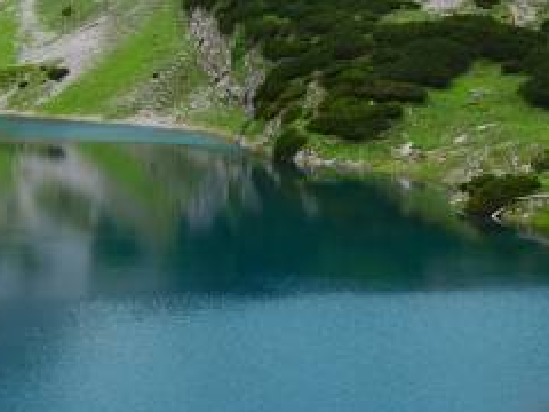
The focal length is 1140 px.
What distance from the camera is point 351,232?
249 ft

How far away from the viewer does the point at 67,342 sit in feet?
161

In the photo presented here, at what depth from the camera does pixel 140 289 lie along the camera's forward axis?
59.2m

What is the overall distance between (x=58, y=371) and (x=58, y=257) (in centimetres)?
2221

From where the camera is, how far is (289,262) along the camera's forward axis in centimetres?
6736

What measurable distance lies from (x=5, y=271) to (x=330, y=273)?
17.8m

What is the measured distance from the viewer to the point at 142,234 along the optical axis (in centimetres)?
7383

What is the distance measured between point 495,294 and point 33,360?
2497cm

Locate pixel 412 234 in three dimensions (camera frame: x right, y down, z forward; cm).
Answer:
(910, 186, 7507)

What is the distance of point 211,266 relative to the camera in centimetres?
6523

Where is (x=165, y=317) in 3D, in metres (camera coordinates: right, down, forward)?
(-5.05, 5.14, 53.82)

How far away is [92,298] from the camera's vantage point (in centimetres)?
5676

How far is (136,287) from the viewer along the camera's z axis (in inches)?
2348

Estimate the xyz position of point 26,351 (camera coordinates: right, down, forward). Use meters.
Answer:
(-10.09, 5.88, 47.23)

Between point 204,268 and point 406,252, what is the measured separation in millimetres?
13084

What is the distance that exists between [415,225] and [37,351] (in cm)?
3660

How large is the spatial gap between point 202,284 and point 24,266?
10340 mm

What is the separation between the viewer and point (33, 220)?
252 ft
